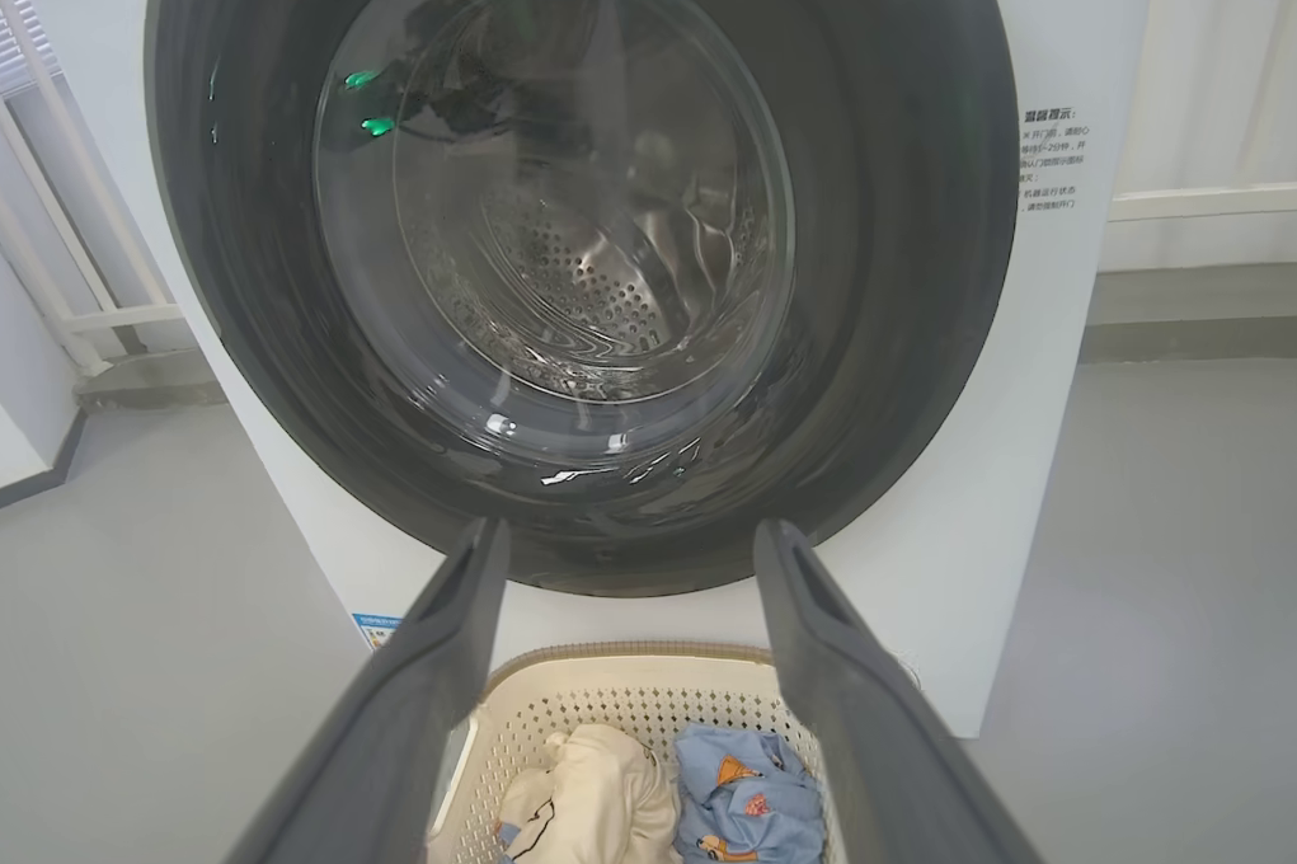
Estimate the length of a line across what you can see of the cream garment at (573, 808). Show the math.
Physical size ≈ 14.6 cm
Edge pixels: (501, 808), (677, 808)
Apparent size = 677 - 501 = 176 px
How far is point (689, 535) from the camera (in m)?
0.420
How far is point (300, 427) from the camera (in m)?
0.459
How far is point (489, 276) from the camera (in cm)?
43.2
